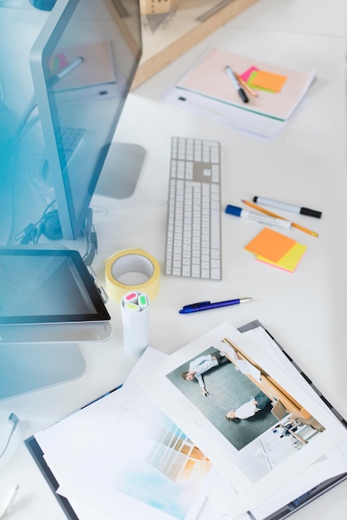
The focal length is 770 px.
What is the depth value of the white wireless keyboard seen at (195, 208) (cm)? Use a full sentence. The white wireless keyboard seen at (195, 208) appears at a camera distance of 172.1 cm.
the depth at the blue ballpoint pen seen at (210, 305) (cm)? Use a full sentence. The blue ballpoint pen seen at (210, 305) has a depth from the camera of 154.2 cm.
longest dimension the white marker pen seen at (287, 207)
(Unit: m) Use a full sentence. Measured along its longest side, the white marker pen seen at (287, 207) is about 0.158 m.
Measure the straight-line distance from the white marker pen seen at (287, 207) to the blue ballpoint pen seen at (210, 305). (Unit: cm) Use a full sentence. In the real scene, the white marker pen seen at (287, 207) and the blue ballpoint pen seen at (210, 305) are separated by 33.8 cm, point to point.
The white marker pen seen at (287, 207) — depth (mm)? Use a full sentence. Along the camera's viewing axis, the white marker pen seen at (287, 207) is 1735 mm out.
